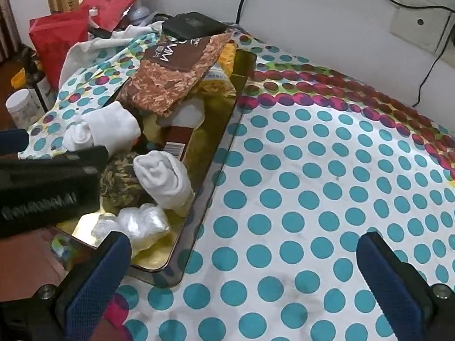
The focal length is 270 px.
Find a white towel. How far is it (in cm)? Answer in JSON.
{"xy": [163, 176], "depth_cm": 21.8}
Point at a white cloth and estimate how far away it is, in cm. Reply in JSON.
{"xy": [110, 127], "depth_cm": 23.1}
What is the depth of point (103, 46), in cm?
47.2
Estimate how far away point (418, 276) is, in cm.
6.9
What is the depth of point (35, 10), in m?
1.13
